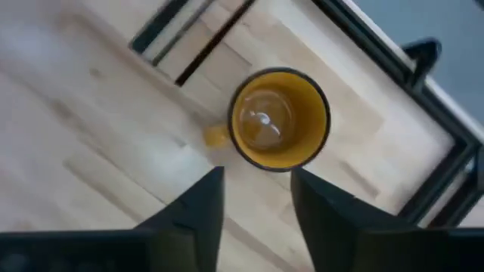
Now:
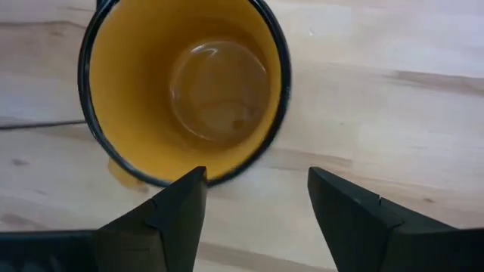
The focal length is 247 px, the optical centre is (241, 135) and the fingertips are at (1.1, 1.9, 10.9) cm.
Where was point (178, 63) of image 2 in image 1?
[257, 92]
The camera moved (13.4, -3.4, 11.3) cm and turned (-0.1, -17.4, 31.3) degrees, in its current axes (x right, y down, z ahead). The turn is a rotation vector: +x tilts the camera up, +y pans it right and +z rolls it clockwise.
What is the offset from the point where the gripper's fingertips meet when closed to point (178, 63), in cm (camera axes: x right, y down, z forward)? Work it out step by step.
In image 1: (257, 92)
Lens distortion: small
Without the rotation = (257, 92) rotated by (0.1, 17.4, -31.3) degrees = (305, 66)
Disparity in x = 305 − 178 = 127 px
Pixels from centre = 305 − 241 = 64 px
Depth = (focal length × move right − pixels from centre × move ahead) ÷ disparity = (247 × 13.4 − 64 × 11.3) ÷ 127 = (3309.8 − 723.2) ÷ 127 = 2586.6 ÷ 127 = 20.4 cm
Right of the camera = (x − centre x) × depth ÷ focal length = (178 − 241) × 20.4 ÷ 247 = -5.2 cm
Down from the camera = (y − centre y) × depth ÷ focal length = (63 − 135) × 20.4 ÷ 247 = -5.9 cm
Offset = (right, down, depth) − fingertips = (-5.2, -5.9, 20.4) − (1.1, 1.9, 10.9) = (-6.3, -7.8, 9.5) cm
Between the fingers? no
